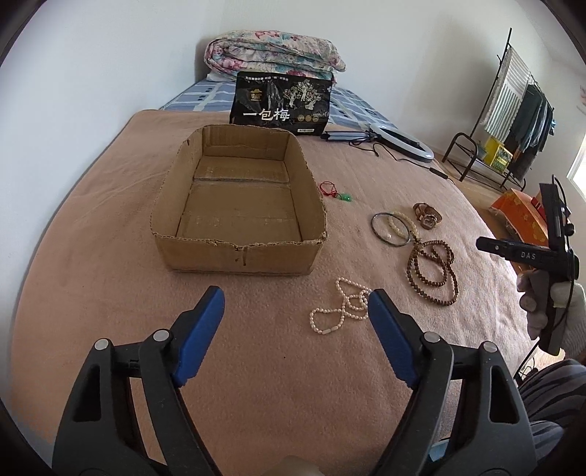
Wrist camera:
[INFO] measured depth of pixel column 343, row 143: 55 centimetres
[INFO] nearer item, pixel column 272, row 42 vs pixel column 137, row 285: pixel column 137, row 285
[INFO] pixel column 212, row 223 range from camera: 27 centimetres
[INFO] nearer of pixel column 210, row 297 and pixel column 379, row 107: pixel column 210, row 297
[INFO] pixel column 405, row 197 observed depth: 43 centimetres
